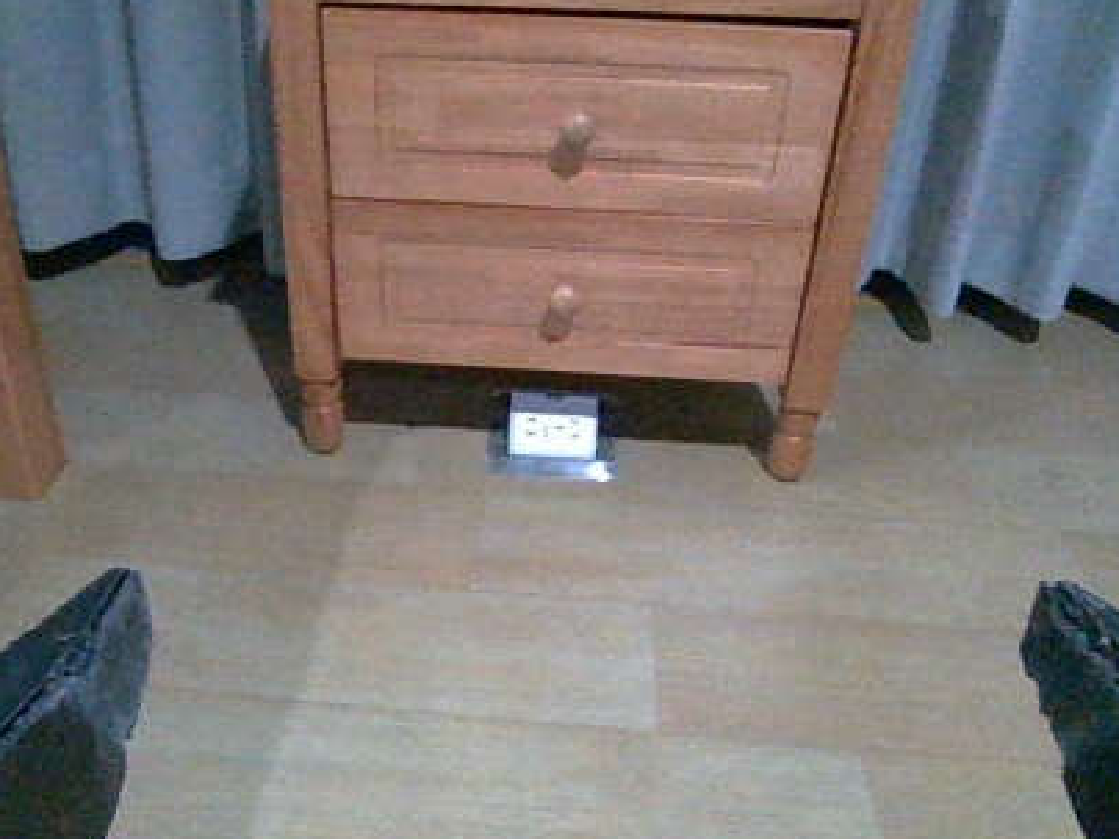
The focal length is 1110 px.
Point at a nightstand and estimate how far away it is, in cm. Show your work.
Location: (591, 73)
Endpoints: (277, 121), (883, 157)
Apparent size = sqrt((883 - 277)^2 + (157 - 121)^2) = 607 px
True size ≈ 43.6 cm
Depth = focal length * true size / apparent size = 1110 * 43.6 / 607 = 79.7 cm
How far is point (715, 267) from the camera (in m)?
0.847
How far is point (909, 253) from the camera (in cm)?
118.6
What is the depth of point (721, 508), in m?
0.934
